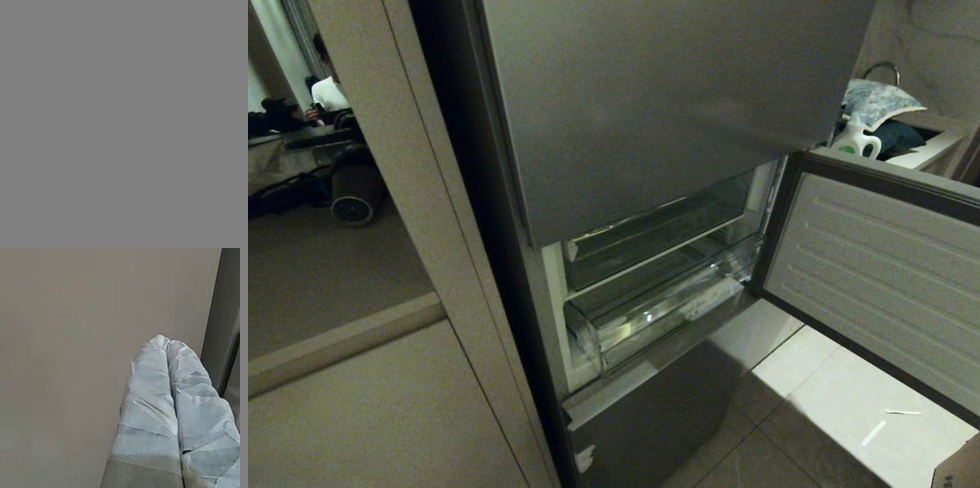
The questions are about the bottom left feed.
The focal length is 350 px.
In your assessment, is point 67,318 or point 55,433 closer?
point 67,318

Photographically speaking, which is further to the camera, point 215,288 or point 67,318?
point 215,288

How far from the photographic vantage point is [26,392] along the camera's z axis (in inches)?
12.48

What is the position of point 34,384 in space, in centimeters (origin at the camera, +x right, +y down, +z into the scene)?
(-7.6, 1.5, 31.9)

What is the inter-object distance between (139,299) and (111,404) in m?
0.142

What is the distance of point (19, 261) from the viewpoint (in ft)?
0.784

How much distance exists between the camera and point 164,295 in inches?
14.70

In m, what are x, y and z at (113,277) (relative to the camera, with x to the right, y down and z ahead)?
(-0.006, -0.078, 0.306)

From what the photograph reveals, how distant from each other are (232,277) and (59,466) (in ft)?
1.053

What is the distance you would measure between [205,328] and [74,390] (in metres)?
0.254

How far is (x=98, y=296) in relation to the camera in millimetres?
307

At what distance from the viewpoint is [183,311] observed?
16.56 inches

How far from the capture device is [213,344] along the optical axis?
542mm

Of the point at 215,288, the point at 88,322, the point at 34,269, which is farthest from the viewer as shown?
the point at 215,288

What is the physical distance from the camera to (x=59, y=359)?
0.321 metres

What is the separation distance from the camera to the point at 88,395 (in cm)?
38.7

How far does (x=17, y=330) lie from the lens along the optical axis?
271mm

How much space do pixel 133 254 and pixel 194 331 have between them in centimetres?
19.0

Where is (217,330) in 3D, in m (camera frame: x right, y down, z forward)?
(0.142, -0.056, 0.519)

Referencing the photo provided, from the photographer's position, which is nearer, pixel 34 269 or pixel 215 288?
pixel 34 269

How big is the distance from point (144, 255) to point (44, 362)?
0.424ft

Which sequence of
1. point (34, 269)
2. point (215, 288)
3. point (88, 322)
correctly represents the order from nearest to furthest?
1. point (34, 269)
2. point (88, 322)
3. point (215, 288)

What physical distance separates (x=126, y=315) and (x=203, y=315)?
0.154 m
